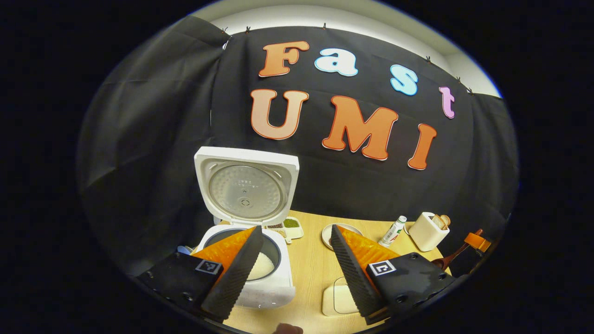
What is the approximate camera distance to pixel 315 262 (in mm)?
438

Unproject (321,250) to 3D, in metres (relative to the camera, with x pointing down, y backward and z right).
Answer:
(0.369, -0.501, 0.102)

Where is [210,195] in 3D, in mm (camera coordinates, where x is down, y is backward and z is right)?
(80, -347, -229)

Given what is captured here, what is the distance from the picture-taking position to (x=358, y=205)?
0.769 meters

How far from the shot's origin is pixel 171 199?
0.613m

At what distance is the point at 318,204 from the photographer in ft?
2.769

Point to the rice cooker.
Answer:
(261, 281)

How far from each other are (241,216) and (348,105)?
69.2cm

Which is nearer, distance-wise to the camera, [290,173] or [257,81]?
[290,173]

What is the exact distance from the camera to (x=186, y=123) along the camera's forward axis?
2.109 ft

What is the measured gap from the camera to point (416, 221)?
59.0cm

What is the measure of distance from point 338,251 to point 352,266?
3.7 cm

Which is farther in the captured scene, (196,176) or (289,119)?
(196,176)

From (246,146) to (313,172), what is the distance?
0.458 meters

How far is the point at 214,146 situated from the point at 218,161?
79.8 cm

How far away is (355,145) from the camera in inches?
26.84

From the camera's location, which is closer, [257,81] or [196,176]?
[257,81]

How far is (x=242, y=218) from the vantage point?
406 mm
